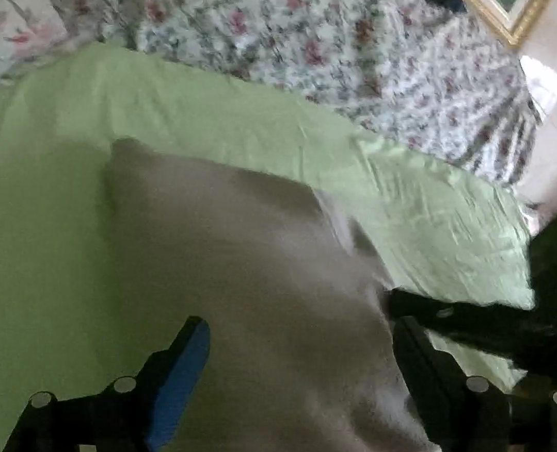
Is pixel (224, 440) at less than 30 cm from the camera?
yes
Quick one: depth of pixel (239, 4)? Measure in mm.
414 mm
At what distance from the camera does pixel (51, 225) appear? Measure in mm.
216 mm
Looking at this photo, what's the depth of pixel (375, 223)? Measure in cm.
44.8 cm
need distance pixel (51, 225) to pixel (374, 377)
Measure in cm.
27.3 cm
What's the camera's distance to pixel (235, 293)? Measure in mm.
179 mm
